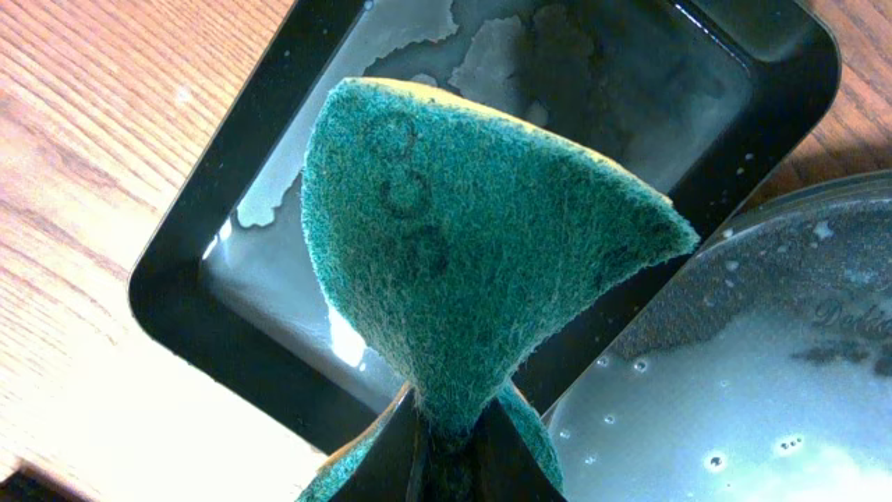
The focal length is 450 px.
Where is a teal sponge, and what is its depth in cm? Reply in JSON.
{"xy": [478, 223], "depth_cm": 6.8}
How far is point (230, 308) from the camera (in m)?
0.240
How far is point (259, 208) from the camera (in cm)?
22.8
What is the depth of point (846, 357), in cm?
23.4
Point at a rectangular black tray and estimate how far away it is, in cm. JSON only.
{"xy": [772, 46], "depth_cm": 18.7}
